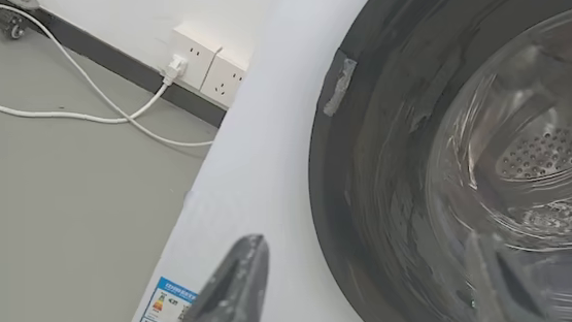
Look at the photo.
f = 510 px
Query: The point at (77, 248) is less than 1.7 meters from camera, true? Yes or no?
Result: Yes.
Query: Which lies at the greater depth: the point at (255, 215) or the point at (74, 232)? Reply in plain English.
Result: The point at (74, 232), I'd say.
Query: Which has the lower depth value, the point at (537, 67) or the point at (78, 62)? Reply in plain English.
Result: The point at (537, 67), by the look of it.
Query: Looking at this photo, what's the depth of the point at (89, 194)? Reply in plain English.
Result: Approximately 0.874 meters.
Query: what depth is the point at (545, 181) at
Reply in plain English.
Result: Depth: 0.456 meters.
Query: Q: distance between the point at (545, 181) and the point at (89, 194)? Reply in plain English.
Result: I get 0.700 meters.
